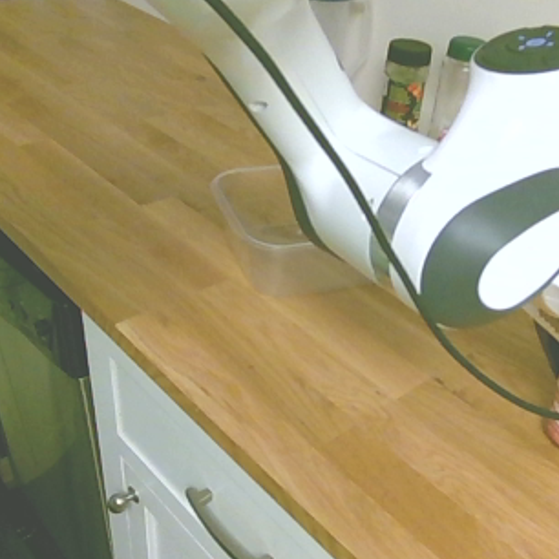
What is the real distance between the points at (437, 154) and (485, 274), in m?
0.071
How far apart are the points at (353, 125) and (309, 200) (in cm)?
5.4
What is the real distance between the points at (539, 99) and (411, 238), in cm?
9.6
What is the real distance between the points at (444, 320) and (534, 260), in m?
0.058
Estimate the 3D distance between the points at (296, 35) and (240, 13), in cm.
11.7
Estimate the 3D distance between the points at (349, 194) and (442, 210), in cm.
7.3
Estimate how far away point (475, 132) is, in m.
0.382
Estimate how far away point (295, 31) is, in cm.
38.9
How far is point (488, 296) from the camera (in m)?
0.395
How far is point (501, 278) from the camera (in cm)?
39.1
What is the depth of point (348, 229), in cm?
43.2
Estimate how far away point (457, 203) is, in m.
0.374
